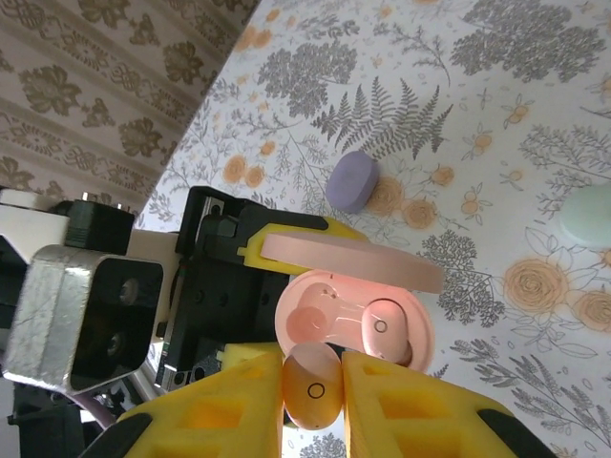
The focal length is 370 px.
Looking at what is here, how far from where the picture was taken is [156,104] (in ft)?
1.990

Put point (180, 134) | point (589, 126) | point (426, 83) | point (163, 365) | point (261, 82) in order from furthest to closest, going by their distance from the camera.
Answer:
point (180, 134), point (261, 82), point (426, 83), point (589, 126), point (163, 365)

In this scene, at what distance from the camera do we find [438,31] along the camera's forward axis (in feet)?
1.238

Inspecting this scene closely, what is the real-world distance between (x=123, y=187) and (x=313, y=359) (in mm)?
632

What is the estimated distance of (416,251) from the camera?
1.074ft

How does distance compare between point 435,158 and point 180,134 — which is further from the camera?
point 180,134

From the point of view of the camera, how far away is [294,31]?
50.2 centimetres

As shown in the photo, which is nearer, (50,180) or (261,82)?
(261,82)

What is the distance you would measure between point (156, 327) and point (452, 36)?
1.229 feet

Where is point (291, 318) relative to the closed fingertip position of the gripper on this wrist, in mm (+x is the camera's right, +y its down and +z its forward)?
(-8, -1, 50)

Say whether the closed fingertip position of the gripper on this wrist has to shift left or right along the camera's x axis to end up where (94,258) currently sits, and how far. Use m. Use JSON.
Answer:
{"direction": "left", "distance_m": 0.065}

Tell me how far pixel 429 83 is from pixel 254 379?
1.191 feet

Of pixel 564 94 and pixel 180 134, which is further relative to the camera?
pixel 180 134

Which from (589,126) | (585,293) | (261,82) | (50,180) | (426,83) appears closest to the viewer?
(585,293)

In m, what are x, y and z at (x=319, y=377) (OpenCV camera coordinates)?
(0.003, 0.035, 0.087)

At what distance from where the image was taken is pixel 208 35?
0.616 meters

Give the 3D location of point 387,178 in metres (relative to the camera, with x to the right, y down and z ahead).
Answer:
(0.077, -0.048, 0.363)

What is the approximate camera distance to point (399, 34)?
404 millimetres

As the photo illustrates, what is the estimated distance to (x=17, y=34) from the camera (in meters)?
0.458

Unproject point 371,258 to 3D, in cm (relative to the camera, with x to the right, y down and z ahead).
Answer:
(1.7, 0.8, 10.2)

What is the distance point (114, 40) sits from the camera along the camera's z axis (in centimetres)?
52.9

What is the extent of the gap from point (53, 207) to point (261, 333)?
0.113m

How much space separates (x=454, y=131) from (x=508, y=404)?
0.227 meters

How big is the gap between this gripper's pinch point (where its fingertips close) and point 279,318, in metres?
0.054

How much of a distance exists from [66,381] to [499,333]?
27.4 centimetres

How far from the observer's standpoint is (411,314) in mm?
125

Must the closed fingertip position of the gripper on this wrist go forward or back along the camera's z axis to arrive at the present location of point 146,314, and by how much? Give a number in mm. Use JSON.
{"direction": "forward", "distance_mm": 42}
